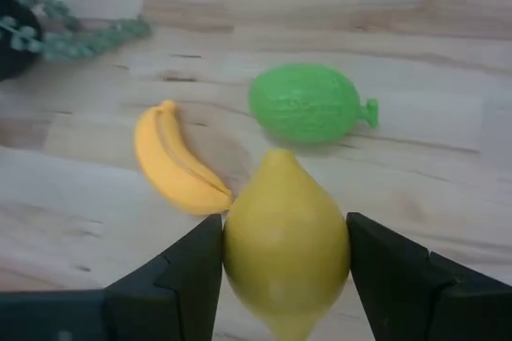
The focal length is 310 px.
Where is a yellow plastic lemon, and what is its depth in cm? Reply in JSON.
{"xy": [286, 233], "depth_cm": 8.8}
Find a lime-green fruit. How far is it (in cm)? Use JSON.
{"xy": [305, 107], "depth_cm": 18.0}
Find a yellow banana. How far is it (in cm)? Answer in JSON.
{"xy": [190, 185], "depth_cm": 19.8}
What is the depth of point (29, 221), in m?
0.252
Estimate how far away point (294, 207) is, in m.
0.092
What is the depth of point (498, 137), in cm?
19.4
